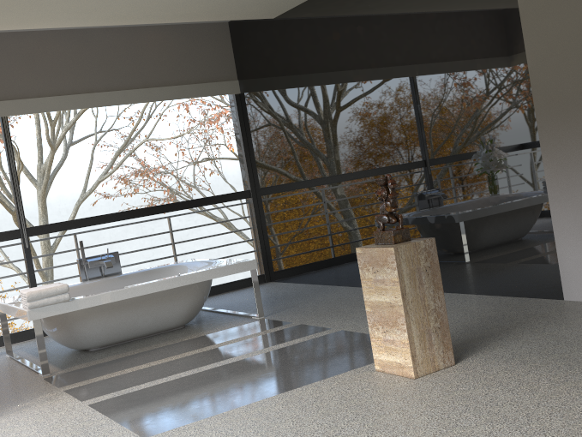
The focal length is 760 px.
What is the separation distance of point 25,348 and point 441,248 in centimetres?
382

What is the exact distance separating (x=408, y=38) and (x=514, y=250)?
74.6 inches

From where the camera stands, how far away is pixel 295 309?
6644 millimetres

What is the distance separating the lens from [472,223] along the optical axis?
5.93 meters

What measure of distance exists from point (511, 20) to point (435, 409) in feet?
9.83

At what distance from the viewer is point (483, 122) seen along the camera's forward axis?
566cm

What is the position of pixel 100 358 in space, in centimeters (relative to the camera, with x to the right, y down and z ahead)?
(-147, 109, 584)

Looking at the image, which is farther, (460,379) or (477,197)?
(477,197)

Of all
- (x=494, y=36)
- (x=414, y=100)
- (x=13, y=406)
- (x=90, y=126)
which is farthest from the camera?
(x=90, y=126)

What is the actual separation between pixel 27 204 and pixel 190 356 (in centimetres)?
435

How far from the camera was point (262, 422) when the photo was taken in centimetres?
368

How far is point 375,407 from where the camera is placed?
364cm

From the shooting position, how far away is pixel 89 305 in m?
5.70

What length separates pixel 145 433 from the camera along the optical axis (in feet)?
12.4

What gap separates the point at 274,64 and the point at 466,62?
2684mm

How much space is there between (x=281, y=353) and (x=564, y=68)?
262 centimetres

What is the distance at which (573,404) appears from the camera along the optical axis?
328cm

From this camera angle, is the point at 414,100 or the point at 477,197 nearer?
the point at 477,197

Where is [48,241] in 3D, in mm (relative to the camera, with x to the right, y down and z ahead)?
(-6408, 601, 19809)

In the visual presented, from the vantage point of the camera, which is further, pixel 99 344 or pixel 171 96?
pixel 171 96

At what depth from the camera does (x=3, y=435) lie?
4.13m

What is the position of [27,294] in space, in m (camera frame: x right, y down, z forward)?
(-1.92, 0.55, 5.46)

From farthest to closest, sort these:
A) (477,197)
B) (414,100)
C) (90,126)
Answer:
(90,126), (414,100), (477,197)
